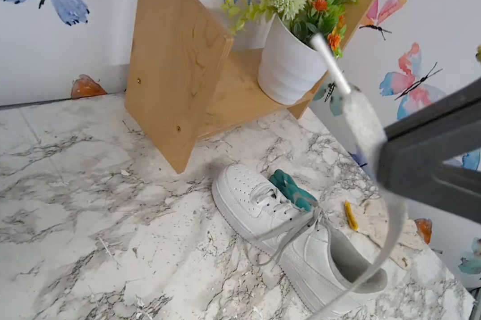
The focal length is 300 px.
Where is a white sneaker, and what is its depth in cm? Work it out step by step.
Pixel: (321, 261)
Opposite edges: (228, 166), (344, 290)
Apparent size = √((344 − 228)² + (290 − 166)²) = 170 px
True size ≈ 23.6 cm
Depth = focal length × true size ÷ apparent size = 300 × 23.6 ÷ 170 = 41.6 cm
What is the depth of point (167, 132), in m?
0.457
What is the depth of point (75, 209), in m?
0.384
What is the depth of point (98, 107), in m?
0.483
